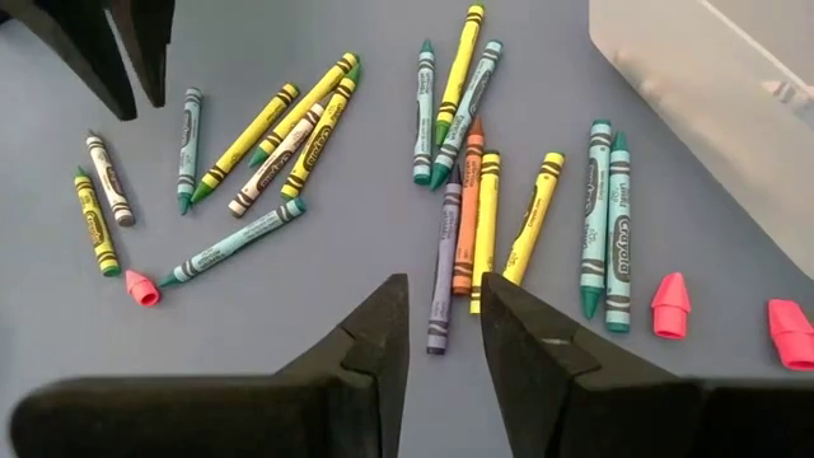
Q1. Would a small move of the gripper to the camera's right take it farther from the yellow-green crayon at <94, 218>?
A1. Yes.

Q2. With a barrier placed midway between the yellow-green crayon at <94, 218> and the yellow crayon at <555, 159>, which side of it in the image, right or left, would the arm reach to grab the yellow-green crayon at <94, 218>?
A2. Left.

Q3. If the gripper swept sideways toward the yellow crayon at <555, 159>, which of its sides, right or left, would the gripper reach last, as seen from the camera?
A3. Right.

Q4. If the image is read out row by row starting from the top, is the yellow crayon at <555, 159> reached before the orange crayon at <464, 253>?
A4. Yes.

